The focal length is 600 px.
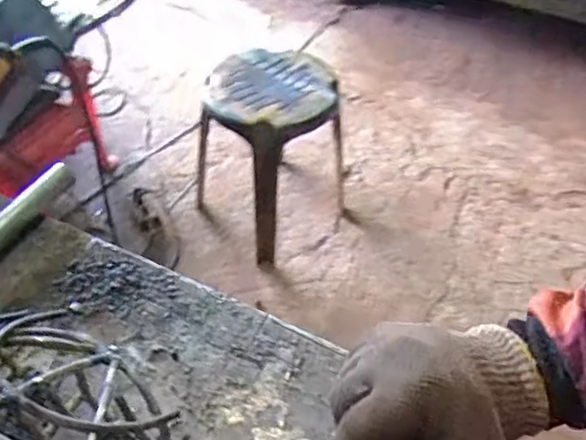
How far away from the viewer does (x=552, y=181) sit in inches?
70.13

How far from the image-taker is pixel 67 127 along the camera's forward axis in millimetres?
1743

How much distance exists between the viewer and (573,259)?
63.91 inches

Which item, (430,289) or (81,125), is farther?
(81,125)

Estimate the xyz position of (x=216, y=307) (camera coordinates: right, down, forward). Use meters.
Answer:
(-0.058, 0.067, 0.457)

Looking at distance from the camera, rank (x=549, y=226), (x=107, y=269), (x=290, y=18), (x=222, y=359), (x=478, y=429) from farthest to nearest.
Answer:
1. (x=290, y=18)
2. (x=549, y=226)
3. (x=107, y=269)
4. (x=222, y=359)
5. (x=478, y=429)

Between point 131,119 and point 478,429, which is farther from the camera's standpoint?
point 131,119

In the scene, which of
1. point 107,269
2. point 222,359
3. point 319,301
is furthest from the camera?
point 319,301

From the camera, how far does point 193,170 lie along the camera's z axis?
1.766m

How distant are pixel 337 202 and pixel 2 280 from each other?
1.265 metres

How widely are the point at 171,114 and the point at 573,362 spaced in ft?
5.997

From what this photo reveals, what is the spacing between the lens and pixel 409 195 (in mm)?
1783

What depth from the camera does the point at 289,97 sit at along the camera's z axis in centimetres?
138.1

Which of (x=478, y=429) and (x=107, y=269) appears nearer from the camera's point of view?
(x=478, y=429)

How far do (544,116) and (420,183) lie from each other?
602mm

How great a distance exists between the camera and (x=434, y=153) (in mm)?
1883

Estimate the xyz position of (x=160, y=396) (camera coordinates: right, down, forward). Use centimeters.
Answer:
(-9.2, 12.2, 41.5)

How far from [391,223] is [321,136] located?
1.173 feet

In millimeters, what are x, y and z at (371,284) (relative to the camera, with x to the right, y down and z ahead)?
(203, 169, 1555)

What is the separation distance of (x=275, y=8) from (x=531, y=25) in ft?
3.273

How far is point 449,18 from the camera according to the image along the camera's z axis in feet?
7.186

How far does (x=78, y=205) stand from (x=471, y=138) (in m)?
1.228

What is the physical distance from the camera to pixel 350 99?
2.042 m
